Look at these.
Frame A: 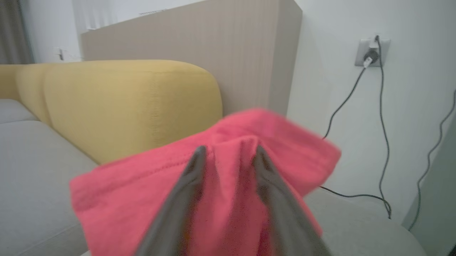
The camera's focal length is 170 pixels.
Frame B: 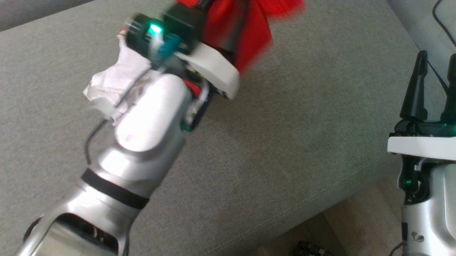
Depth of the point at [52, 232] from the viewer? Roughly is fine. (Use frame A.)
About 13 in.

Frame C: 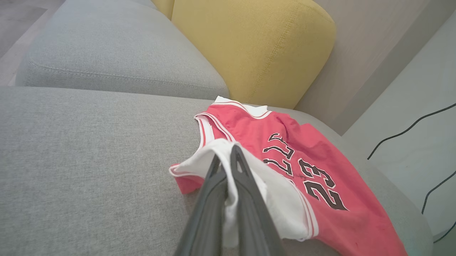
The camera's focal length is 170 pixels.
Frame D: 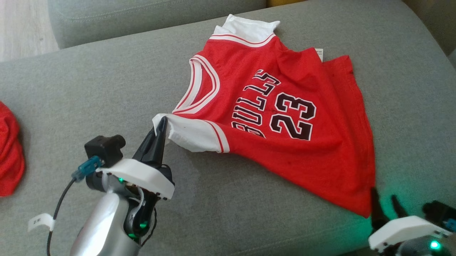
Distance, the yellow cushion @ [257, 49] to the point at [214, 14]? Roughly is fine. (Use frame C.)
approx 15 in

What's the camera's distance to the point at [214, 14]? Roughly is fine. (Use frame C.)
It's about 31 in away.

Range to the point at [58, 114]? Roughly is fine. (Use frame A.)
Maybe 34 in.

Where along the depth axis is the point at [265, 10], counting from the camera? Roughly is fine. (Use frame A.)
Estimated at 20 in.

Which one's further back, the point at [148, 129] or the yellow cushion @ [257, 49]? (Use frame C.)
the yellow cushion @ [257, 49]

